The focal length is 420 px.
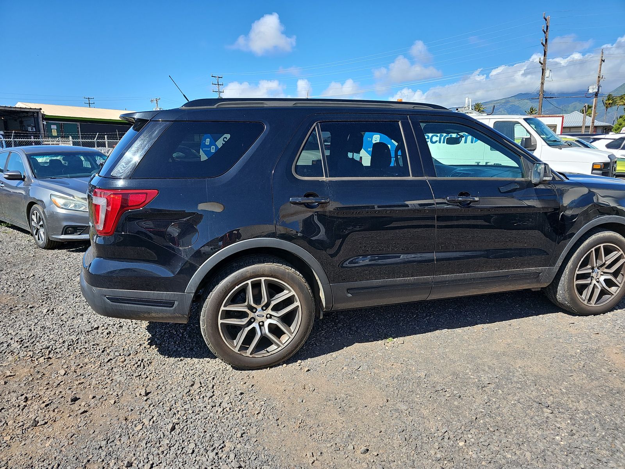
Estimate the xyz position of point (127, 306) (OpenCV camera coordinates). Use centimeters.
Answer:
(-130, 50, 297)

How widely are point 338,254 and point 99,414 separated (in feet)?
6.17

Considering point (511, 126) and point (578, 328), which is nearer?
point (578, 328)

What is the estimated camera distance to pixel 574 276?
3916mm

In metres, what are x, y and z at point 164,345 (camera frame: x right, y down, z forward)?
(-1.25, 0.93, 3.57)

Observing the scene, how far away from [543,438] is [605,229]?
2494 millimetres

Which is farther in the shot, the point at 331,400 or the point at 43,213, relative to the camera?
the point at 43,213

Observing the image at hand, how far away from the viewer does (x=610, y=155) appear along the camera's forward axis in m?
9.92

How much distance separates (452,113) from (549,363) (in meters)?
2.15

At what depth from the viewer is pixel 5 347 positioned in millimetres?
3469

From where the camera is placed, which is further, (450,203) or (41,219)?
(41,219)

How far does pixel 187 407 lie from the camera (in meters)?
2.72

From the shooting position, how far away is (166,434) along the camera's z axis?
2.47 metres

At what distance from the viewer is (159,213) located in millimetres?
2859

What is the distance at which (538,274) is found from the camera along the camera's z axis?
149 inches

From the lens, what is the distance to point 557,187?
372 centimetres

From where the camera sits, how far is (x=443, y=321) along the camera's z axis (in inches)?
157

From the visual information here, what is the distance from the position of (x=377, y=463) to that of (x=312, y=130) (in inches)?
88.3

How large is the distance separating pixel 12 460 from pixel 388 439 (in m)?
2.03

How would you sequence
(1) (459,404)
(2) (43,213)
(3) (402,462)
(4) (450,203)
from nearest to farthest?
(3) (402,462) → (1) (459,404) → (4) (450,203) → (2) (43,213)

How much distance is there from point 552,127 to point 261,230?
29.9m

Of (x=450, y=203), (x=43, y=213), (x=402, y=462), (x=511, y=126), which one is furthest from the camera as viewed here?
(x=511, y=126)

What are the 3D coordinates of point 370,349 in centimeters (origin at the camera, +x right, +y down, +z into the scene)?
(47, 94, 347)
